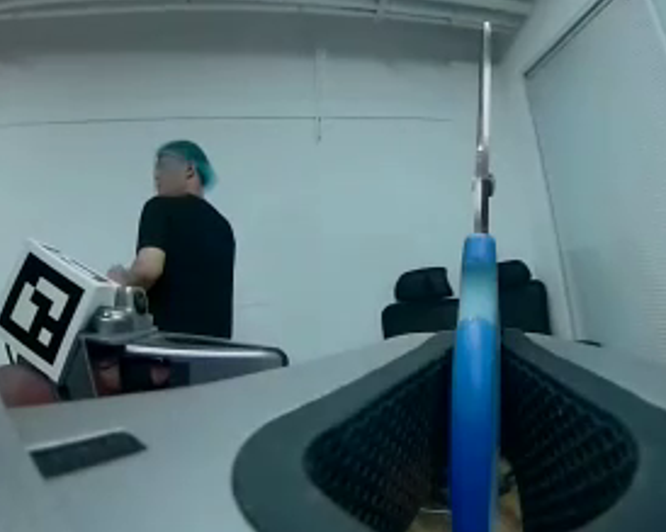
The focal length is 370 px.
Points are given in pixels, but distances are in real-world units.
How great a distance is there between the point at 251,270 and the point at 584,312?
1879mm

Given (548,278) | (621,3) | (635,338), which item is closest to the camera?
(621,3)

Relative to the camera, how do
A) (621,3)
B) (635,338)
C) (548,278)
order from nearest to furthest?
(621,3)
(635,338)
(548,278)

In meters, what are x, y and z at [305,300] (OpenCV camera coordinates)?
(-0.156, 0.189, 2.206)

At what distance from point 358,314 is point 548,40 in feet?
6.50

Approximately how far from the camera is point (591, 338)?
1.74 metres

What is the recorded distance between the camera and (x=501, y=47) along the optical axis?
2.11 m

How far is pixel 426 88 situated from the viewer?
2.19m

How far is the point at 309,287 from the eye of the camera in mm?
2205

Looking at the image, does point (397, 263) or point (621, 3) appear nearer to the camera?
point (621, 3)

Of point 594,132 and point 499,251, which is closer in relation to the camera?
point 594,132

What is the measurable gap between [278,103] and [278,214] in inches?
27.42

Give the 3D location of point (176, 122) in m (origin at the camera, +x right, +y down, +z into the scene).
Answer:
(-1.018, -0.819, 2.267)

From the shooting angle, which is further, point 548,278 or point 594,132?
point 548,278

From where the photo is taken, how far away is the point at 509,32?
195.8 cm

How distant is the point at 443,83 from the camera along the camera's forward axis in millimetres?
2182

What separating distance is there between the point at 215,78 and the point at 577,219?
2.39 meters

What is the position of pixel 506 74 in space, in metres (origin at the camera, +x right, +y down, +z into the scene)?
(1.152, -1.317, 2.111)

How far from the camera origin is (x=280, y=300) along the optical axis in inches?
87.05

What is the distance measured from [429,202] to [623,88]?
1.29 meters

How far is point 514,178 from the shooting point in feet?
6.79

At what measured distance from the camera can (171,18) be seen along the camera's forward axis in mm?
2293

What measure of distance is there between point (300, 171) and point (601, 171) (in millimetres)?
1700
